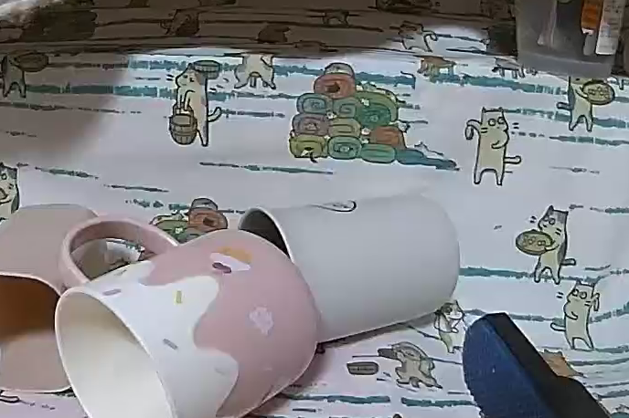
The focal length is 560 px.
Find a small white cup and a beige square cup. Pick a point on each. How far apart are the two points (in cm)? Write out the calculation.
Small white cup: at (377, 261), depth ≈ 28.1 cm
Beige square cup: at (1, 294), depth ≈ 29.0 cm
Offset across the image ≈ 20.6 cm
Depth offset = 29.0 − 28.1 = 0.9 cm
Distance = √(offset across the image² + depth offset²) = √(20.6² + 0.9²) = 20.6 cm
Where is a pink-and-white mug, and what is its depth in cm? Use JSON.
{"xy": [194, 335], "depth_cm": 19.5}
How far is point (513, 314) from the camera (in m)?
0.337
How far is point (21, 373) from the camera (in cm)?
26.9
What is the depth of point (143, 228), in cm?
27.5
